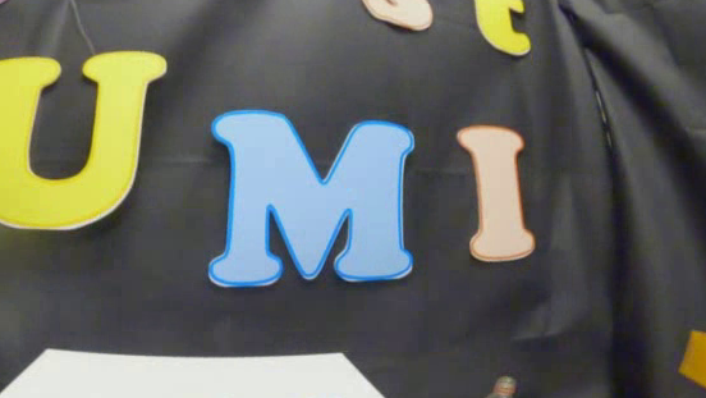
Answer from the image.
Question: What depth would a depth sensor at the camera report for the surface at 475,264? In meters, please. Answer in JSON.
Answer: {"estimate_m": 0.786}

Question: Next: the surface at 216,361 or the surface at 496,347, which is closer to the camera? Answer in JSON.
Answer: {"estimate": "surface at 216,361"}

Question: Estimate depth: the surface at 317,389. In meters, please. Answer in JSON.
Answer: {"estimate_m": 0.425}

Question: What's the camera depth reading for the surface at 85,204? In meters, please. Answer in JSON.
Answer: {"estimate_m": 0.508}

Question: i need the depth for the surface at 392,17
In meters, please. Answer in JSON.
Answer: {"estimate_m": 0.775}

